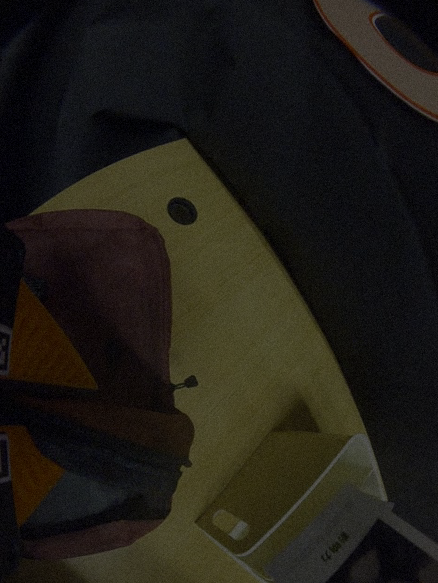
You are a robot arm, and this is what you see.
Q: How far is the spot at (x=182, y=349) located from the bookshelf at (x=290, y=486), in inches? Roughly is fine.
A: The direct distance between the spot at (x=182, y=349) and the bookshelf at (x=290, y=486) works out to 10 inches.
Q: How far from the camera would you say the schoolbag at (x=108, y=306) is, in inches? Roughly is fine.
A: From the viewpoint of this photo, the schoolbag at (x=108, y=306) is 12 inches away.
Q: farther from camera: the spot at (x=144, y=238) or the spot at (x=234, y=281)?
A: As for the spot at (x=144, y=238) and the spot at (x=234, y=281), the farther away is the spot at (x=234, y=281).
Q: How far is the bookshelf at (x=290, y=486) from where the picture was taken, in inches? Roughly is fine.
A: Seen from the camera, the bookshelf at (x=290, y=486) lies at a depth of 12 inches.
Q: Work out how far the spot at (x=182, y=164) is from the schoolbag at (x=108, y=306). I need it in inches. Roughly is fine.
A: The actual distance between the spot at (x=182, y=164) and the schoolbag at (x=108, y=306) is close to 13 inches.
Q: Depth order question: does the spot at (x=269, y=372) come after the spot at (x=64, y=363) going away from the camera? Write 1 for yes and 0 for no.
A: 1
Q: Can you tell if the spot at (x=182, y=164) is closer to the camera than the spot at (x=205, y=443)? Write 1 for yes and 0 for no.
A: 0
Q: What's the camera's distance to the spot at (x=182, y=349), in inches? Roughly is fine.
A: In this image, the depth of the spot at (x=182, y=349) is roughly 16 inches.
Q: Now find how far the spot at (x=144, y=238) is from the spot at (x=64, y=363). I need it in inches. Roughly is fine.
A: Between the spot at (x=64, y=363) and the spot at (x=144, y=238), the distance is 9 inches.
